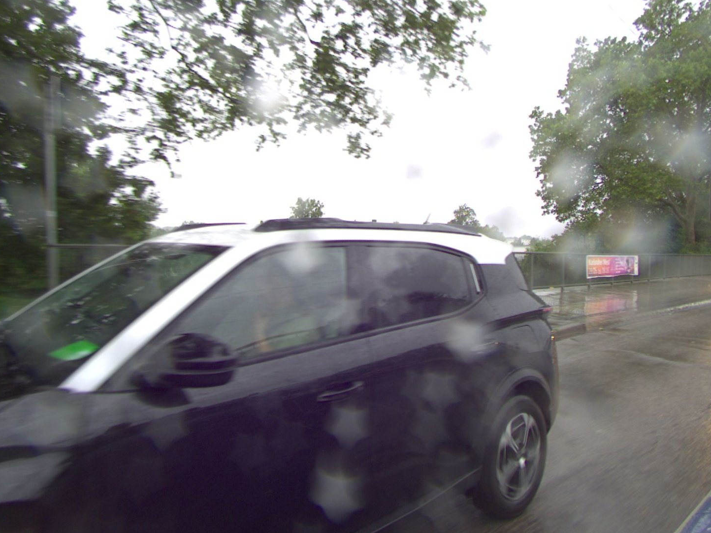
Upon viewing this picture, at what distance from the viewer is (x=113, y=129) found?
876cm

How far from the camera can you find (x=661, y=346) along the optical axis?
25.2 ft

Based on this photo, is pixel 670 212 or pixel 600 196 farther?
pixel 670 212

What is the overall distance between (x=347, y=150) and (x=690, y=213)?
1204 inches

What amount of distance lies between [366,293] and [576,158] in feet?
93.9

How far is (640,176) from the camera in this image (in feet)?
86.9

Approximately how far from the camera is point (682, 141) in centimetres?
2766

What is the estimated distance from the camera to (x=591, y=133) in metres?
28.6

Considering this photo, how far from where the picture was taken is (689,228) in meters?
32.2

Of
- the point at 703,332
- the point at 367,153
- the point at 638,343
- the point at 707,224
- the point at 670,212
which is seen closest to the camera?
the point at 638,343

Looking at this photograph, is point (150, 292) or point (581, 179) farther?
point (581, 179)

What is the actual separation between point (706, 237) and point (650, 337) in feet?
101

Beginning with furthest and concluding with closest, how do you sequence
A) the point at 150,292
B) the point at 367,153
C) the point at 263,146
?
the point at 263,146
the point at 367,153
the point at 150,292

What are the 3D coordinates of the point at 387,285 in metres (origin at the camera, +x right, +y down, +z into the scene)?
(0.22, 0.12, 3.46)

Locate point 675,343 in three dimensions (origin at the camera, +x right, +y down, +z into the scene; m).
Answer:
(4.95, 1.14, 7.83)

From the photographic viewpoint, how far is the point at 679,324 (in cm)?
1013

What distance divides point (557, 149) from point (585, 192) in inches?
137

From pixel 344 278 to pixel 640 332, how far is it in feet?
27.4

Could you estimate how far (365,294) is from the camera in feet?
12.7

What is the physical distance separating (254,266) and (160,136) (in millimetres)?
8810

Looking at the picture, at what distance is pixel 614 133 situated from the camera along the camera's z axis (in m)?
28.8

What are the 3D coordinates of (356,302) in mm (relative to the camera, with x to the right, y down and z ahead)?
(1, 272, 3855)

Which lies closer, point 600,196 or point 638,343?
point 638,343
